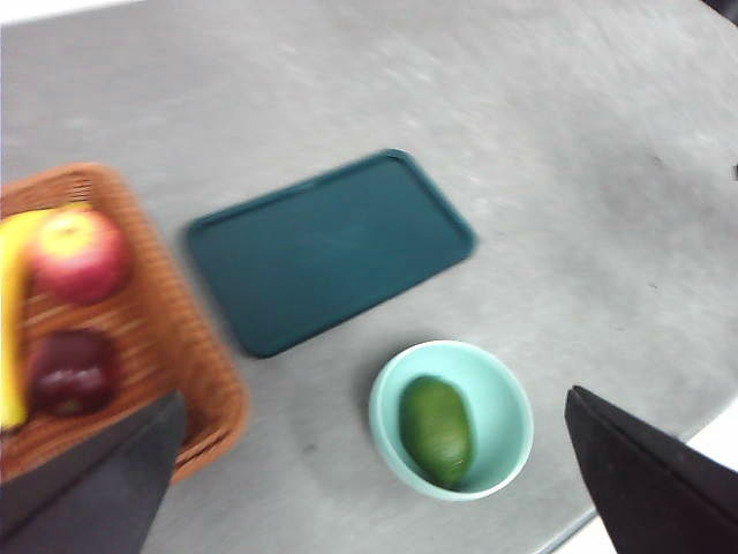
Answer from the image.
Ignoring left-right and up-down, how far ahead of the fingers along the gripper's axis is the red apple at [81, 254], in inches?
11.1

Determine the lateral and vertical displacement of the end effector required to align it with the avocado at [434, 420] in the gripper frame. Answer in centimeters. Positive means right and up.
+4.2, -17.2

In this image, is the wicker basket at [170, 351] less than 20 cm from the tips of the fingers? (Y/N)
N

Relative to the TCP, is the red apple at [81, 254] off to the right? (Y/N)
N

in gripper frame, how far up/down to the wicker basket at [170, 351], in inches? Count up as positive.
-5.4

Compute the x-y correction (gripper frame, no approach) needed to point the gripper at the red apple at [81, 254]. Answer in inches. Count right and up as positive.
-9.0, -2.1

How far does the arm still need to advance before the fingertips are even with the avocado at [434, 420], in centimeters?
23.2

